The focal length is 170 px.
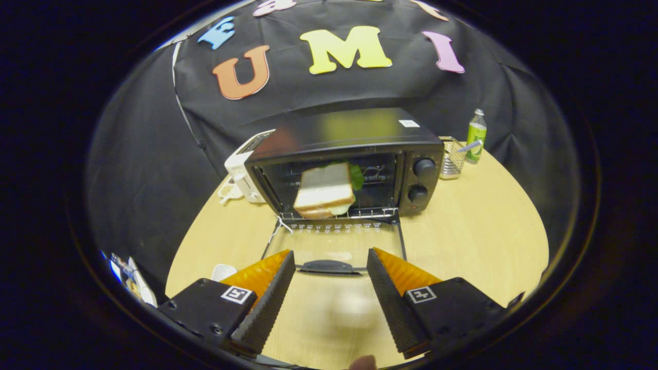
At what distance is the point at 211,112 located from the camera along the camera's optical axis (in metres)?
0.650

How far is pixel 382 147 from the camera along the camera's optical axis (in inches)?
8.91

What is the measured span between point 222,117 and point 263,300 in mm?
985

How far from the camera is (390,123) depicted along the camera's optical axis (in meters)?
0.283

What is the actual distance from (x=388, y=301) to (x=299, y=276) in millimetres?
237

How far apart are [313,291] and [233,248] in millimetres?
242

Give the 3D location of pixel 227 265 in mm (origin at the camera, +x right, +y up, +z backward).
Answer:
(-220, -177, -267)

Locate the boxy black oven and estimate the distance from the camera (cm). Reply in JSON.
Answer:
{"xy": [354, 153], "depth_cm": 23.6}

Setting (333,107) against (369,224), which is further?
(333,107)

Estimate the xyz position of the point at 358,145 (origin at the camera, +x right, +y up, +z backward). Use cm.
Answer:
(3.6, 7.7, -23.1)

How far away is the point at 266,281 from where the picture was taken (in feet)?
0.297

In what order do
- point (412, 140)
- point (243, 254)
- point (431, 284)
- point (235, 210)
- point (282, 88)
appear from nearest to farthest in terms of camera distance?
point (431, 284) < point (412, 140) < point (243, 254) < point (235, 210) < point (282, 88)

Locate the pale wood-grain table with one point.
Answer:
(488, 241)

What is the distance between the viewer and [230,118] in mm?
691

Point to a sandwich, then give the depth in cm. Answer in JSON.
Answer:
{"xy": [325, 193], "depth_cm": 29.4}

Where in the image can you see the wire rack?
(339,214)

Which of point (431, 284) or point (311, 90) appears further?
point (311, 90)

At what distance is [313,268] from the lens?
258mm

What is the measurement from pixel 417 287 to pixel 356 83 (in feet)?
2.596

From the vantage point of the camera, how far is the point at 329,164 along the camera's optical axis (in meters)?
0.338

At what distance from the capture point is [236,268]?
299 millimetres
